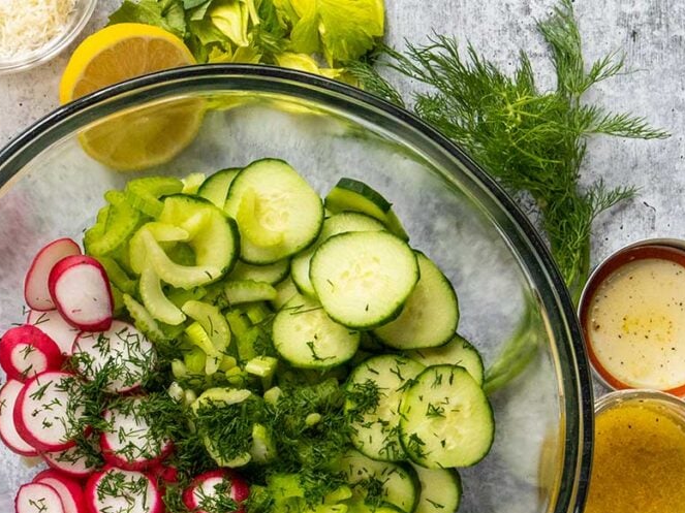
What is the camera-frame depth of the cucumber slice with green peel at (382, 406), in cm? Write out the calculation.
Edge pixels: (386, 354), (386, 461)
True size across the view ≈ 4.2 cm
Size in pixels = 461 - 354 = 107 px
Focal length ≈ 1650 px
Depth = focal length × true size / size in pixels = 1650 × 4.2 / 107 = 64.8 cm
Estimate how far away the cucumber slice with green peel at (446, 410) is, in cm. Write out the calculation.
Edge pixels: (445, 364), (445, 469)
True size across the view ≈ 4.0 cm
Size in pixels = 469 - 364 = 105 px
Depth = focal length × true size / size in pixels = 1650 × 4.0 / 105 = 62.9 cm
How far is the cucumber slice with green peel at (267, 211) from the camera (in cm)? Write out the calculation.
Edge pixels: (273, 158), (273, 263)
True size across the view ≈ 4.1 cm
Size in pixels = 263 - 158 = 105 px
Depth = focal length × true size / size in pixels = 1650 × 4.1 / 105 = 64.4 cm
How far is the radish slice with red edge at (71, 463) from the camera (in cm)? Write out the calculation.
Edge pixels: (44, 460), (88, 460)
True size across the view ≈ 1.8 cm
Size in pixels = 88 - 44 = 44 px
Depth = focal length × true size / size in pixels = 1650 × 1.8 / 44 = 67.5 cm
